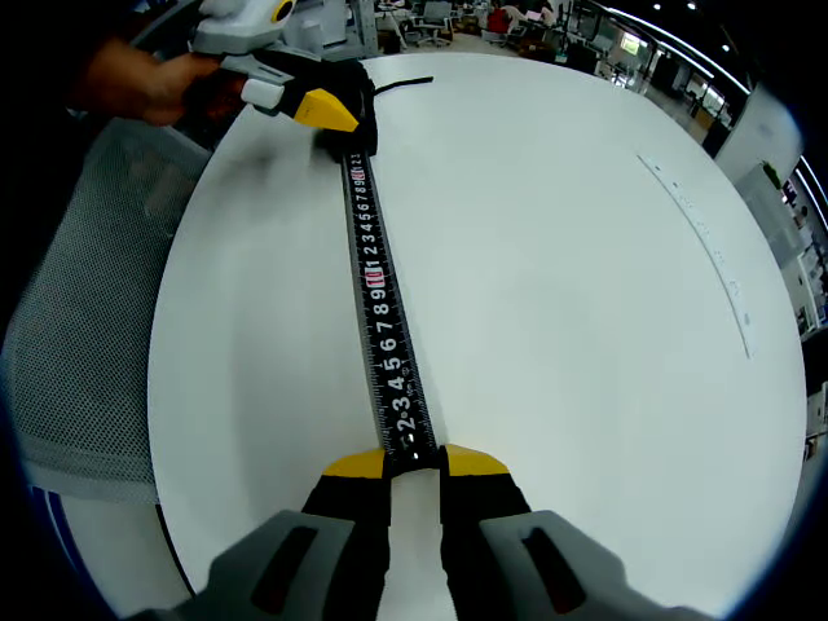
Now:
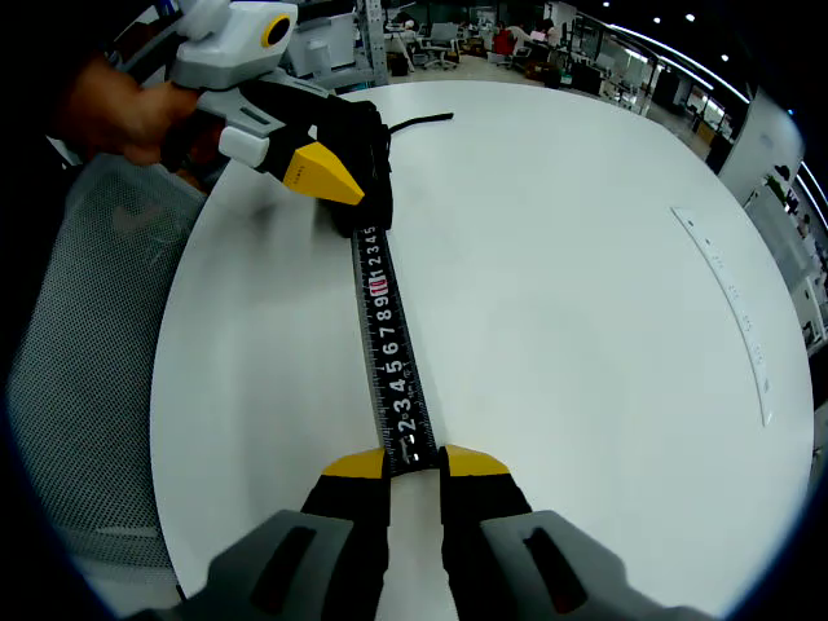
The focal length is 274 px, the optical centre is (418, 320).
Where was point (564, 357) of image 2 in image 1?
[520, 248]
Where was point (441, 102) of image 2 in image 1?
[429, 71]
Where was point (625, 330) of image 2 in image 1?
[581, 236]
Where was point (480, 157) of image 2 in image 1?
[456, 110]
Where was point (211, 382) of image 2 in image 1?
[213, 284]
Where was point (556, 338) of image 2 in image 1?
[513, 233]
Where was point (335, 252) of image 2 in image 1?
[327, 178]
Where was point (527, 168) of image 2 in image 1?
[497, 119]
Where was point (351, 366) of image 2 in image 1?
[335, 253]
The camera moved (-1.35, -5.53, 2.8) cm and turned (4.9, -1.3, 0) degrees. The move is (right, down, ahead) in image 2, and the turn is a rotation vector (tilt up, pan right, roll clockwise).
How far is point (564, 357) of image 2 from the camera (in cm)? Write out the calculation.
In image 1: (520, 248)
Lens distortion: too large to triangulate
Estimated depth ≈ 14.3 cm
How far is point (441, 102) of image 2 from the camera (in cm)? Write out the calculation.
In image 1: (429, 71)
Lens distortion: too large to triangulate
Estimated depth ≈ 32.4 cm
